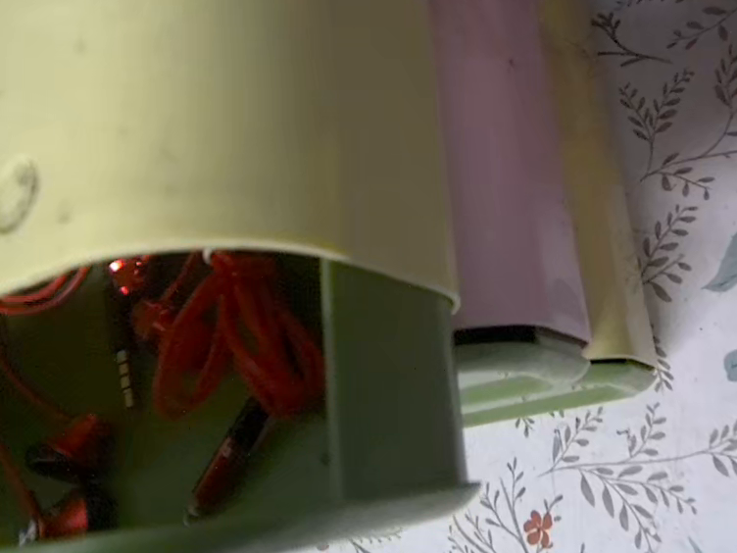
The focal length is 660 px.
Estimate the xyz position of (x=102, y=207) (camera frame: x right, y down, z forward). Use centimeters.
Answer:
(-3.0, -0.8, 8.9)

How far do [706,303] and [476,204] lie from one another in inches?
6.17

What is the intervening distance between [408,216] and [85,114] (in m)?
0.045

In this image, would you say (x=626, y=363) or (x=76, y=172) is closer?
(x=76, y=172)

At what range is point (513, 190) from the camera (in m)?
0.152

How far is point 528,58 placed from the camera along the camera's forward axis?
0.183m

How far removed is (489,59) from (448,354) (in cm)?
8.1

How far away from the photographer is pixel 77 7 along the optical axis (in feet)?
0.334

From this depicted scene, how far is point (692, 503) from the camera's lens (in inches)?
9.40

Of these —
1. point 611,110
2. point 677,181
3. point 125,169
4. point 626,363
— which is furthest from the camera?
point 611,110

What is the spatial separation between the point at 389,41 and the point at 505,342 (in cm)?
6.6

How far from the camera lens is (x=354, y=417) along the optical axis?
94 millimetres

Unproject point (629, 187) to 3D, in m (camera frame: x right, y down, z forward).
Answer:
(0.117, -0.037, 0.277)

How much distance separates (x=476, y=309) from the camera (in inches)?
5.58

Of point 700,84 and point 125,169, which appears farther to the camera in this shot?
point 700,84

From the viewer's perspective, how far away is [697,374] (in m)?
0.245

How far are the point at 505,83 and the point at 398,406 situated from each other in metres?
0.095

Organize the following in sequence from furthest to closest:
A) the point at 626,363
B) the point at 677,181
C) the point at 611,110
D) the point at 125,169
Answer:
the point at 611,110 > the point at 677,181 > the point at 626,363 > the point at 125,169

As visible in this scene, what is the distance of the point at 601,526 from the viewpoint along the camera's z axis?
26.0 cm

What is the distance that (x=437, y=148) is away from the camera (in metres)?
0.120

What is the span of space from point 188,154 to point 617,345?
16.0 cm

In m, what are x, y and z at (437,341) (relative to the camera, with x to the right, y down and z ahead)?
(0.012, 0.010, 0.111)

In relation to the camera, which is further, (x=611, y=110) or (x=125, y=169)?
(x=611, y=110)
